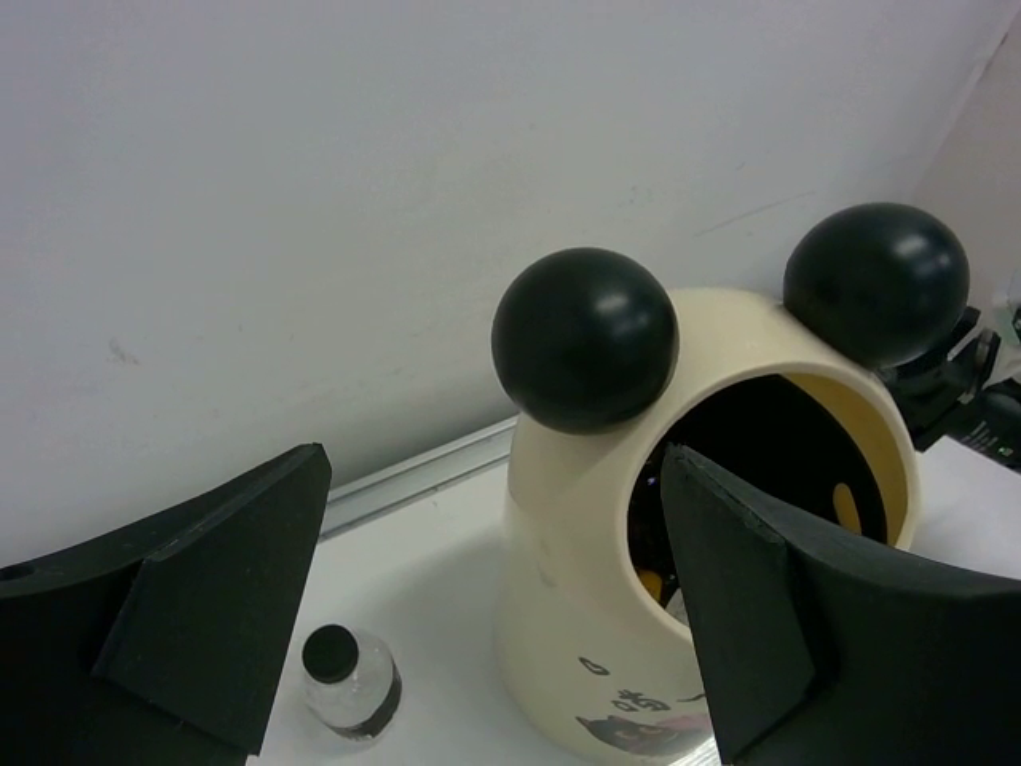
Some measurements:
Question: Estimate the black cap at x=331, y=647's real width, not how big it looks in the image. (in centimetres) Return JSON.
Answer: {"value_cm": 3.2}

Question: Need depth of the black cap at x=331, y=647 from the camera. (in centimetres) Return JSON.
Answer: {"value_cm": 37.4}

